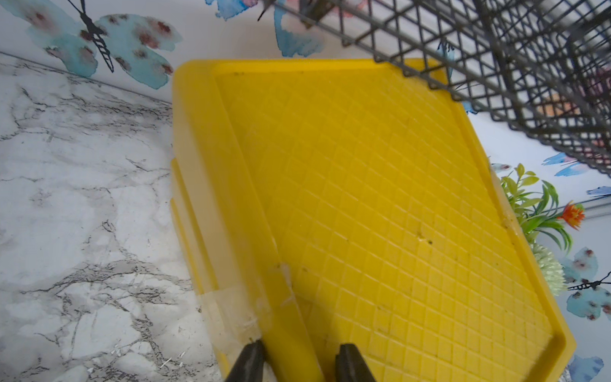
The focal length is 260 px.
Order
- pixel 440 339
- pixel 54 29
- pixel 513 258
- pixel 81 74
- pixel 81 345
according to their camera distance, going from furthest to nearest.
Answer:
pixel 81 74
pixel 54 29
pixel 81 345
pixel 513 258
pixel 440 339

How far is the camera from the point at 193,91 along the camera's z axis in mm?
98

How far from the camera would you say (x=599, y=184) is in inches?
20.24

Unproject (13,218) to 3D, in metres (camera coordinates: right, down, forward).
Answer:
(-0.268, 0.023, 0.223)

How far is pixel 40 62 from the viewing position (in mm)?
267

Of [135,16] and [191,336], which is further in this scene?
[191,336]

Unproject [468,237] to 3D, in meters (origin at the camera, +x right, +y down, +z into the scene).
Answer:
(0.095, 0.026, 0.153)

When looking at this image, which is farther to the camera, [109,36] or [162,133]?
[162,133]

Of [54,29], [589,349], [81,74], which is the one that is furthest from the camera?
[589,349]

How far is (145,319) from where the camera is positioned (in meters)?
0.242

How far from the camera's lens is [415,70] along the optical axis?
6.77 inches

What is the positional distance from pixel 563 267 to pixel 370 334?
772 mm

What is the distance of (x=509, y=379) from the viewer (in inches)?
5.20

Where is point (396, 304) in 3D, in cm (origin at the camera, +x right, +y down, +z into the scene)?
(3.9, 4.7, 11.0)

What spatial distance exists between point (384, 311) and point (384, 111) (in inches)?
3.97

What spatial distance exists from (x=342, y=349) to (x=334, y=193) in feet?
0.190

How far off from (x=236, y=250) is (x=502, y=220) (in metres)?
0.179

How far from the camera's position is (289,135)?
0.115 m

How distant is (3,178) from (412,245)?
352mm

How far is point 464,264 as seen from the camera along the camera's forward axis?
0.469 feet

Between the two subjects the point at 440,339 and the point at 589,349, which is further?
the point at 589,349

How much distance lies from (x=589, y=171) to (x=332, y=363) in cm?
61.8

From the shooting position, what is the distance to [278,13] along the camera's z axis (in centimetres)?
23.8
